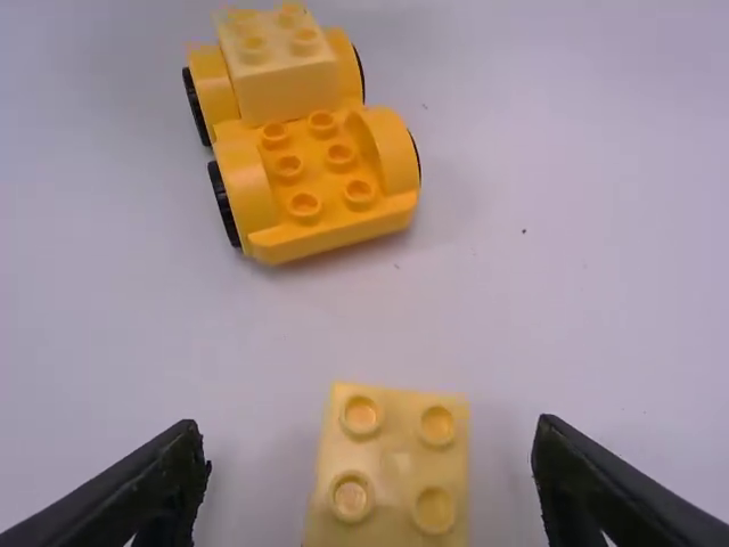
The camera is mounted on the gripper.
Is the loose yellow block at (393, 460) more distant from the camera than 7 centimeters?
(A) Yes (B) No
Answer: A
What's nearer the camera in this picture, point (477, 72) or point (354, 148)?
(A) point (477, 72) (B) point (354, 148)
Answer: B
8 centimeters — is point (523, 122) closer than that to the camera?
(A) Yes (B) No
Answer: B
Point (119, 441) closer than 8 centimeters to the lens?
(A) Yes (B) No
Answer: B
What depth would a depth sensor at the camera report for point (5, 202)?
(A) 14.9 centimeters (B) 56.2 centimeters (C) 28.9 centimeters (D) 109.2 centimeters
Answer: A
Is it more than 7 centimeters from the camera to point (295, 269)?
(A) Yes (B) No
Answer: A
